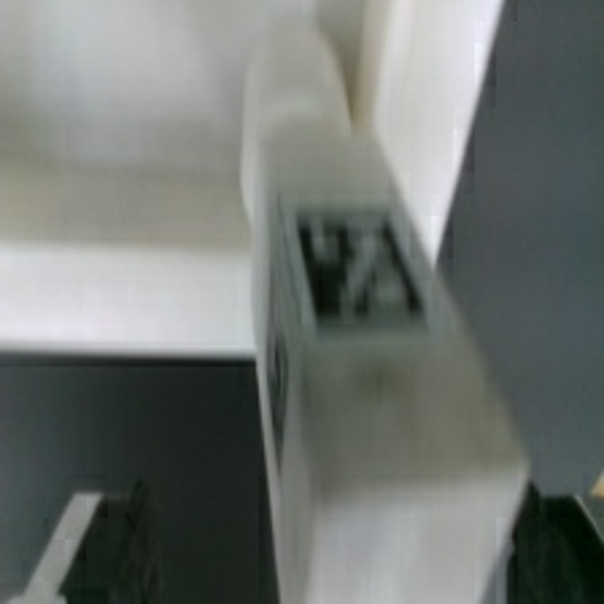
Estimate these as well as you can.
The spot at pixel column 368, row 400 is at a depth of 68 millimeters.
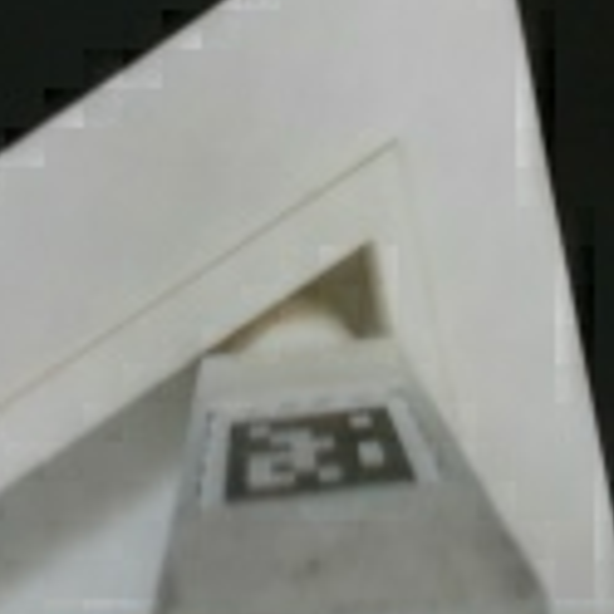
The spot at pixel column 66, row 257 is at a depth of 120 millimeters.
